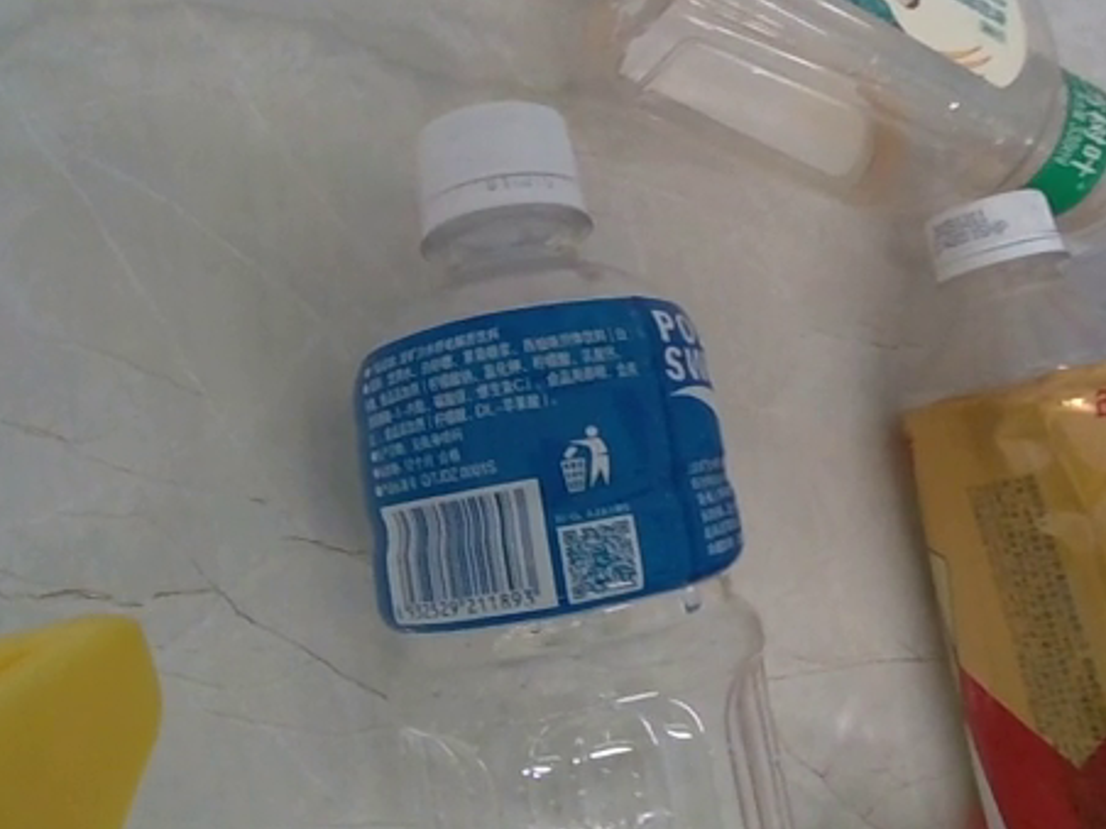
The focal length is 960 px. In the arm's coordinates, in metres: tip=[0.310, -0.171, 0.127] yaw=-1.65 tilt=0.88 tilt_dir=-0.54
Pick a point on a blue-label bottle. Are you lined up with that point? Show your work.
Blue-label bottle: at (544, 497)
Going straight down, the gripper lands at: (429, 646)
Error right in the image ≈ 0.010 m
Error up in the image ≈ 0.021 m
Image right, in the arm's axes = (cos(yaw), sin(yaw)) = (cos(-1.65), sin(-1.65)) = (-0.079, -0.997)
Image up, in the arm's axes = (-sin(yaw), cos(yaw)) = (0.997, -0.079)
Move = error right · image right + error up · image up = 0.010 · (-0.079, -0.997) + 0.021 · (0.997, -0.079) = (0.020, -0.012) m
Target = tip + move = (0.310, -0.171) + (0.020, -0.012) = (0.330, -0.183) m
Length of the move = √(0.020² + (-0.012)²) = 0.023 m
Lined up (within 0.02 m)? 0.023 ≥ 0.02, so no
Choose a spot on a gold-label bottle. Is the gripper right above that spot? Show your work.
Gold-label bottle: at (1082, 573)
Going straight down, the gripper lands at: (429, 646)
Error right in the image ≈ 0.134 m
Error up in the image ≈ 0.012 m
Image right, in the arm's axes = (cos(yaw), sin(yaw)) = (cos(-1.65), sin(-1.65)) = (-0.079, -0.997)
Image up, in the arm's axes = (-sin(yaw), cos(yaw)) = (0.997, -0.079)
Move = error right · image right + error up · image up = 0.134 · (-0.079, -0.997) + 0.012 · (0.997, -0.079) = (0.001, -0.135) m
Target = tip + move = (0.310, -0.171) + (0.001, -0.135) = (0.311, -0.306) m
Length of the move = √(0.001² + (-0.135)²) = 0.135 m
Lined up (within 0.02 m)? 0.135 ≥ 0.02, so no
